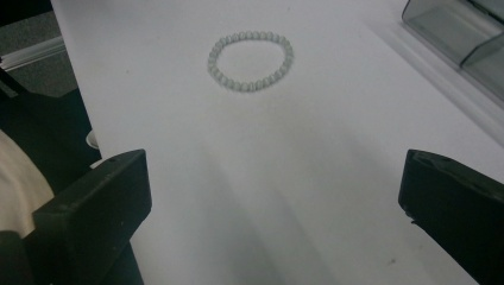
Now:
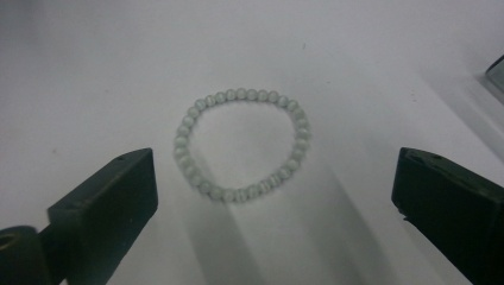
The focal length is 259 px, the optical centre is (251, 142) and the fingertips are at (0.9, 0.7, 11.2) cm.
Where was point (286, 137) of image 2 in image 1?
[278, 58]
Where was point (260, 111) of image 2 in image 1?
[261, 44]
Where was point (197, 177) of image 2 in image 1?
[223, 78]
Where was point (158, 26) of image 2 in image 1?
out of view
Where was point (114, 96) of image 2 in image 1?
[164, 40]
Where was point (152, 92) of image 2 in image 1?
[189, 36]
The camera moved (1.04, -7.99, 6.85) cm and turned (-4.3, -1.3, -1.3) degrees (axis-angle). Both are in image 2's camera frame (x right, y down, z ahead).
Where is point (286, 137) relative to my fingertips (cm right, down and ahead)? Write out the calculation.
Same point in image 1: (278, 58)
Lens distortion: small
Without the rotation = (278, 58) rotated by (4.3, 1.3, 1.3) degrees = (287, 36)
Shift in y = 36 - 137 = -101 px
Pixels from centre = 36 - 142 = -106 px
Depth = (focal length * move down - pixels from centre * move ahead) / shift = (259 * (-7.99) - (-106) * 6.85) / (-101) = (-2069.41 - (-726.1)) / (-101) = -1343.31 / (-101) = 13.3 cm
Right of the camera = (x - centre x) * depth / focal length = (286 - 251) * 13.3 / 259 = 1.8 cm
Down from the camera = (y - centre y) * depth / focal length = (137 - 142) * 13.3 / 259 = -0.3 cm
Offset = (right, down, depth) - fingertips = (1.8, -0.3, 13.3) - (0.9, 0.7, 11.2) = (0.9, -1.0, 2.1) cm
Between the fingers? no
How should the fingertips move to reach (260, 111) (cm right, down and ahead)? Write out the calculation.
Same point in image 1: (261, 44)
Lens distortion: small
Without the rotation = (261, 44) rotated by (4.3, 1.3, 1.3) degrees = (270, 21)
Shift in y = 21 - 111 = -90 px
Pixels from centre = 21 - 142 = -121 px
Depth = (focal length * move down - pixels from centre * move ahead) / shift = (259 * (-7.99) - (-121) * 6.85) / (-90) = (-2069.41 - (-828.85)) / (-90) = -1240.56 / (-90) = 13.8 cm
Right of the camera = (x - centre x) * depth / focal length = (260 - 251) * 13.8 / 259 = 0.5 cm
Down from the camera = (y - centre y) * depth / focal length = (111 - 142) * 13.8 / 259 = -1.7 cm
Offset = (right, down, depth) - fingertips = (0.5, -1.7, 13.8) - (0.9, 0.7, 11.2) = (-0.4, -2.4, 2.6) cm
Between the fingers? no
